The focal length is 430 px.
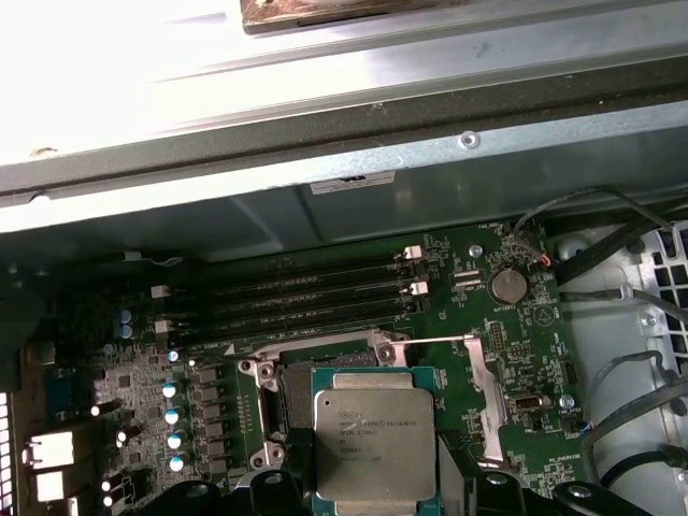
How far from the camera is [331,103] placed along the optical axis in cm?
28.9

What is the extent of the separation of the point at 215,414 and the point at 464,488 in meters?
0.171

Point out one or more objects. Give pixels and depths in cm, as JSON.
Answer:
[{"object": "cpu", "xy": [376, 443], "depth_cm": 14.2}]

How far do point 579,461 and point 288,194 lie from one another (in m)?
0.226

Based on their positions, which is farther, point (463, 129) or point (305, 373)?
point (305, 373)

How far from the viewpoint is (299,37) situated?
0.969 ft

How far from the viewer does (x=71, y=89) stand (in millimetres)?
298

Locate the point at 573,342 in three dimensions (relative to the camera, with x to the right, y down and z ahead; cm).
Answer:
(14.2, 4.9, 26.1)

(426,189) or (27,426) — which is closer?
(426,189)

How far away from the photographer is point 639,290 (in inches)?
10.28

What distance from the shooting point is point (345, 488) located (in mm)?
141

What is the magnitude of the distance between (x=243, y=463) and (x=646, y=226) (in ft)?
0.911

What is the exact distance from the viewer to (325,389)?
148 millimetres

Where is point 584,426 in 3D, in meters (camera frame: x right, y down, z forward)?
(0.138, 0.093, 0.242)

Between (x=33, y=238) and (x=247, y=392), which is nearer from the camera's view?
(x=33, y=238)

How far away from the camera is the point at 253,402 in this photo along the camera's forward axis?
25.0 cm

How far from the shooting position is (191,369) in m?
0.253

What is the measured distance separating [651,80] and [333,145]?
0.084m
